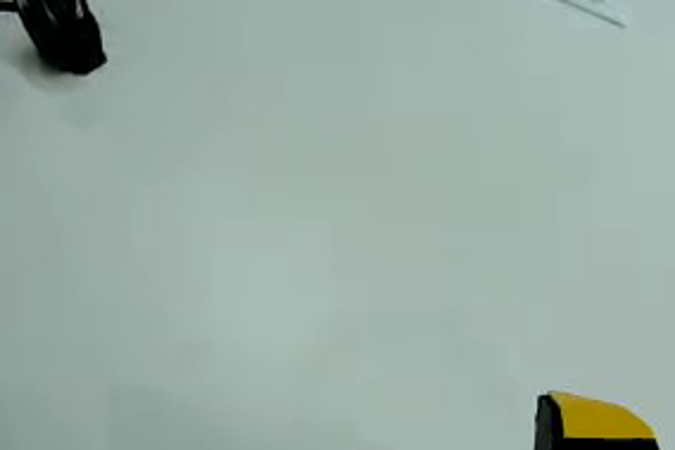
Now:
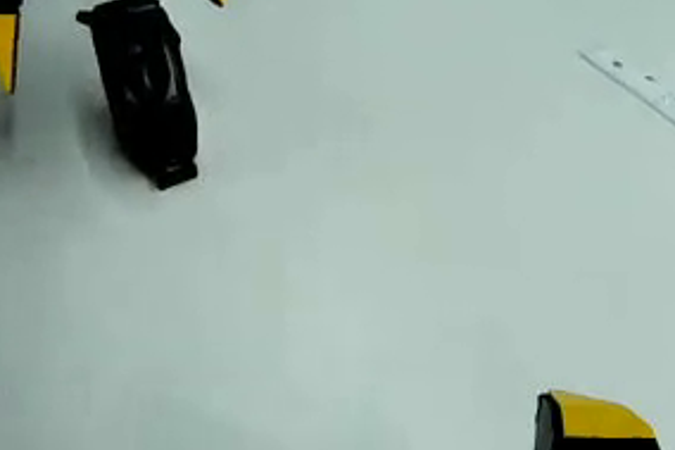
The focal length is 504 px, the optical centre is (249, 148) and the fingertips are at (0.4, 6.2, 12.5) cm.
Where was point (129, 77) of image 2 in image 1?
[49, 2]
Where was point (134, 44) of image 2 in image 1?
out of view
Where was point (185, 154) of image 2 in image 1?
[96, 51]
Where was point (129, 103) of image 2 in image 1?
[51, 23]
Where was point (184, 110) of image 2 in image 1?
[90, 23]
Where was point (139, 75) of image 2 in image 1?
out of view
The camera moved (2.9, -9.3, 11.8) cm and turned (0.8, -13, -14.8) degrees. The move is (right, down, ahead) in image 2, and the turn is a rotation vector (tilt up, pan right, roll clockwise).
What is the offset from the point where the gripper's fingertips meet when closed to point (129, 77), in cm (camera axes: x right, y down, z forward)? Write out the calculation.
In image 1: (49, 2)
Lens distortion: too large to triangulate
Estimated depth ≈ 27.0 cm
Right of the camera ≈ -6.6 cm
Down from the camera ≈ -3.9 cm
Offset = (right, down, depth) - fingertips = (-6.6, -3.9, 27.0) - (0.4, 6.2, 12.5) = (-7.0, -10.1, 14.5) cm
Between the fingers? no
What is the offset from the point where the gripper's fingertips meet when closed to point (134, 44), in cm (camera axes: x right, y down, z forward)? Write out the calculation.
In image 1: out of view, so can't triangulate
Estimated depth ≈ 27.1 cm
Right of the camera ≈ -6.4 cm
Down from the camera ≈ -5.8 cm
Offset = (right, down, depth) - fingertips = (-6.4, -5.8, 27.1) - (0.4, 6.2, 12.5) = (-6.8, -12.0, 14.6) cm
Between the fingers? no
